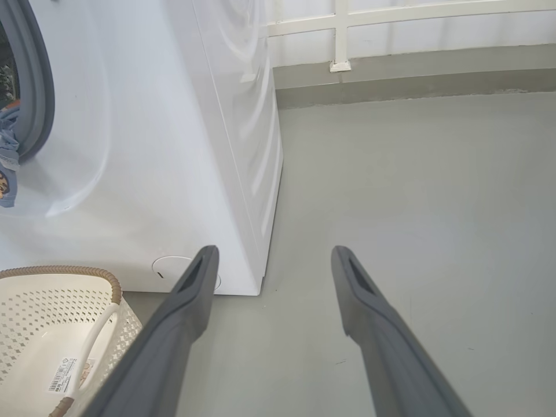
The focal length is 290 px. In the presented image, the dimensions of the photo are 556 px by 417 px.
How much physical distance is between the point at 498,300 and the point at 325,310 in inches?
9.52

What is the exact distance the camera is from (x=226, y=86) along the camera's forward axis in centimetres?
28.6

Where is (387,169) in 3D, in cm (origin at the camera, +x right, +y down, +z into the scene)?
(23.9, -8.4, 63.3)

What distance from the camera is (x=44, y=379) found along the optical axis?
40.2 centimetres

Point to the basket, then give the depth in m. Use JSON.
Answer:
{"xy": [46, 270], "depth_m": 0.394}

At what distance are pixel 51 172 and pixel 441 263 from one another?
1.818 feet

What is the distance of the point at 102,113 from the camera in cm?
24.4

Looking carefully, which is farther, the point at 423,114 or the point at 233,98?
the point at 423,114

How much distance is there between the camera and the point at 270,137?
53.7 cm

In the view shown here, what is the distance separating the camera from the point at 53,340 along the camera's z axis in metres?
0.45

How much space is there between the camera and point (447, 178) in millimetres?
592

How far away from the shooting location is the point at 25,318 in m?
0.44

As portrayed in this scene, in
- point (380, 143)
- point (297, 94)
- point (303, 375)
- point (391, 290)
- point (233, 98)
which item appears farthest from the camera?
point (297, 94)

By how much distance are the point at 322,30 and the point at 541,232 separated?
2.533 ft

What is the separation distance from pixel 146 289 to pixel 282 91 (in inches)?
26.87

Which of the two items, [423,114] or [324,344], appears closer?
[324,344]

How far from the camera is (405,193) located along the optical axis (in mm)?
577

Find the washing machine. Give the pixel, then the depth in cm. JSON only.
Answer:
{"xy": [173, 145], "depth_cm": 25.2}

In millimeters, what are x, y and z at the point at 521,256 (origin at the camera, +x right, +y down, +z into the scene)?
(378, 74, 447)
